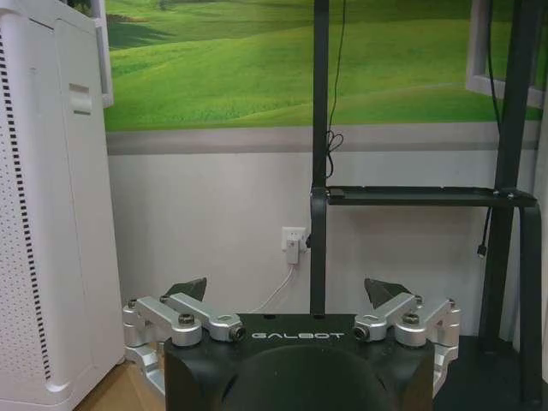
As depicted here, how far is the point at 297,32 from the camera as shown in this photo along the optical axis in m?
1.043

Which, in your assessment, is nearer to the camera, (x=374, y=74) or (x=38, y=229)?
(x=38, y=229)

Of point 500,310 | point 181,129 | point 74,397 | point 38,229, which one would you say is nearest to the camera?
point 38,229

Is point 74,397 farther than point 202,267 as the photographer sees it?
No

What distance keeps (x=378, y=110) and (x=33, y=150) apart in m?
0.927

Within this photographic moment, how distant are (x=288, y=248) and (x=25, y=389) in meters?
0.801

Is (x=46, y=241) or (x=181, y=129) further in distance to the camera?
(x=181, y=129)

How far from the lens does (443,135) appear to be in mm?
1024

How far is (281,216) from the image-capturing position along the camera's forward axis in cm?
116.4

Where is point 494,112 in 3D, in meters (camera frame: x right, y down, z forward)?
(0.667, -0.285, 0.989)

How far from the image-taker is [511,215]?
3.020 ft

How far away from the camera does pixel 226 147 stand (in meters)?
1.152

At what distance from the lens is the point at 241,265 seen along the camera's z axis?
48.29 inches

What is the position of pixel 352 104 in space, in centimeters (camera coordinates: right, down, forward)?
(25.9, -32.5, 105.3)

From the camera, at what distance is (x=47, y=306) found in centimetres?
77.5

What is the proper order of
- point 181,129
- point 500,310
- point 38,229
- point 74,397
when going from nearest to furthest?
point 38,229 < point 74,397 < point 500,310 < point 181,129

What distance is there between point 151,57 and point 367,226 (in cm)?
92.7

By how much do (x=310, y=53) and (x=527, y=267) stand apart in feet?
2.747

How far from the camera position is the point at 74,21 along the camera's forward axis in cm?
82.8

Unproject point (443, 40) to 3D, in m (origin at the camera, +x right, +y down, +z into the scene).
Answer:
(0.510, -0.492, 0.975)

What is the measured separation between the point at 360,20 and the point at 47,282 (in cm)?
110.1

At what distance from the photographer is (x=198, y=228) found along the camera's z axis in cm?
122.9

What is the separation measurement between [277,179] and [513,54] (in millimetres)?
730
